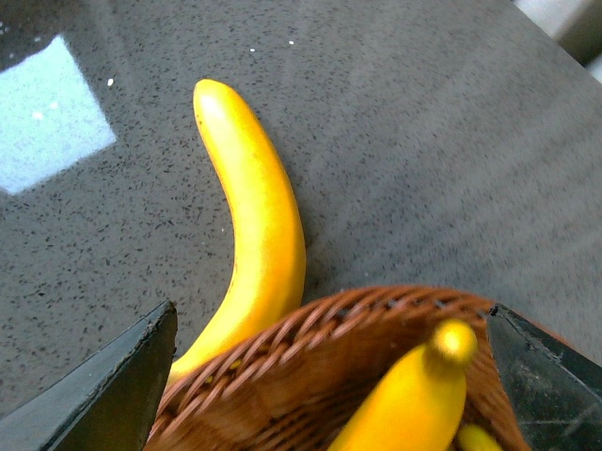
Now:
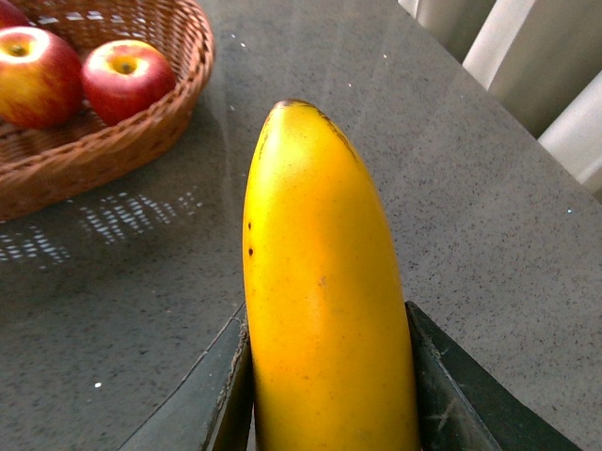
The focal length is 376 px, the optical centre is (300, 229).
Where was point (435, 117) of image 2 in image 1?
out of view
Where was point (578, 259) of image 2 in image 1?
[454, 18]
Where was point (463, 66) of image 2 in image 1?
out of view
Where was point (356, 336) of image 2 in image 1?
moved
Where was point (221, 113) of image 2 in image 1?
out of view
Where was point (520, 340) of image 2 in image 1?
[401, 86]
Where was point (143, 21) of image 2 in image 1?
out of view
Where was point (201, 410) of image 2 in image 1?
on the gripper
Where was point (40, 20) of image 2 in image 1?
out of view
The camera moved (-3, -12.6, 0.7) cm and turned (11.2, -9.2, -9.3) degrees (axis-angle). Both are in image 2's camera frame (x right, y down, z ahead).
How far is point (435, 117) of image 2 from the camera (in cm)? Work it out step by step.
Same point in image 1: out of view, so can't triangulate
Depth: about 40.7 cm
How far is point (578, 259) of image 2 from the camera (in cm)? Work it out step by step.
Same point in image 1: (454, 18)
Lens distortion: small
Corrected for the turn = (454, 18) rotated by (-11.2, 9.2, 9.3) degrees = (541, 124)
Parallax in y = 124 - 259 = -135 px
Pixels from centre = 124 - 229 = -105 px
Depth = (focal length * move down - pixels from centre * move ahead) / parallax = (376 * (-12.6) - (-105) * 0.7) / (-135) = (-4737.6 - (-73.5)) / (-135) = -4664.1 / (-135) = 34.5 cm
